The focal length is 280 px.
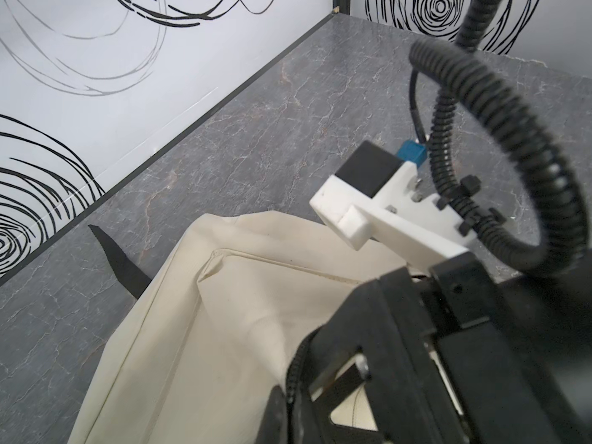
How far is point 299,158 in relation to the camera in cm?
41.8

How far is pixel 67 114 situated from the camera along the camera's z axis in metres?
0.377

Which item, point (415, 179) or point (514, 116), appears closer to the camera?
point (514, 116)

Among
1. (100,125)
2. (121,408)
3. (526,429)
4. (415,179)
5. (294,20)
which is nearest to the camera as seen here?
(526,429)

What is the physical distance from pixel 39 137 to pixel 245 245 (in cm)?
31.9

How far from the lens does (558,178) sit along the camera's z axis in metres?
0.064

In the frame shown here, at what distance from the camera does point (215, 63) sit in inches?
19.71

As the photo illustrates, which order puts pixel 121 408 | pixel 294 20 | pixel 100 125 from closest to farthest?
pixel 121 408 → pixel 100 125 → pixel 294 20

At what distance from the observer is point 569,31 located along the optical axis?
1.548 feet

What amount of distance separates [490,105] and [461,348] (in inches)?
2.25

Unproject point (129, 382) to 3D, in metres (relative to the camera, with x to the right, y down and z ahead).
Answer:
(-0.137, 0.123, 0.224)

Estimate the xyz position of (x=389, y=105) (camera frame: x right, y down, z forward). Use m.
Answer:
(0.147, -0.172, 0.459)

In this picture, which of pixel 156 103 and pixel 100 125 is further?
pixel 156 103

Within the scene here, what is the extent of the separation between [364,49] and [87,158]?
506mm

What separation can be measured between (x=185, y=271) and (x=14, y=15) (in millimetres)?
320

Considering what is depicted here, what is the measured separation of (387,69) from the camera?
509mm

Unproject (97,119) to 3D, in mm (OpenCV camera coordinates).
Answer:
(-284, -137, 404)

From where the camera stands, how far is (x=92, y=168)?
16.71 inches

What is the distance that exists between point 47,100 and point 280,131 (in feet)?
0.998

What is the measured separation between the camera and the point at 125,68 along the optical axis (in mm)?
405

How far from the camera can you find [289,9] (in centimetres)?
57.4

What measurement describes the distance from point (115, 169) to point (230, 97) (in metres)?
0.232

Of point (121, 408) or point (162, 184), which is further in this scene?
point (162, 184)
